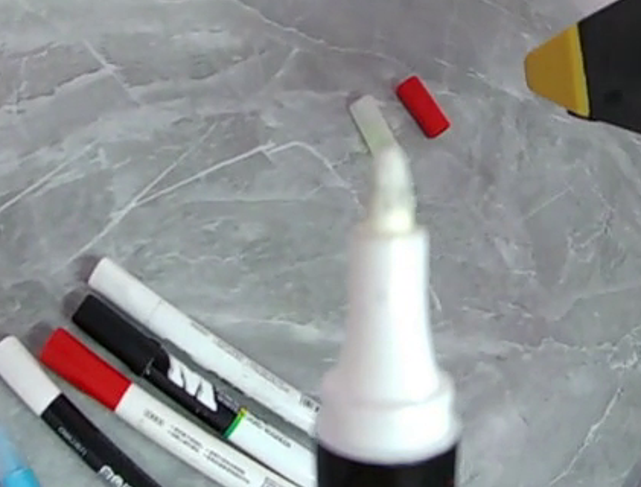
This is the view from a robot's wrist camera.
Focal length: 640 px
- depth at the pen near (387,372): 55 mm
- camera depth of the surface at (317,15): 389 mm
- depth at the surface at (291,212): 326 mm
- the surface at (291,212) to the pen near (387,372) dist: 272 mm
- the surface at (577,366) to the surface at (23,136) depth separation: 91 mm
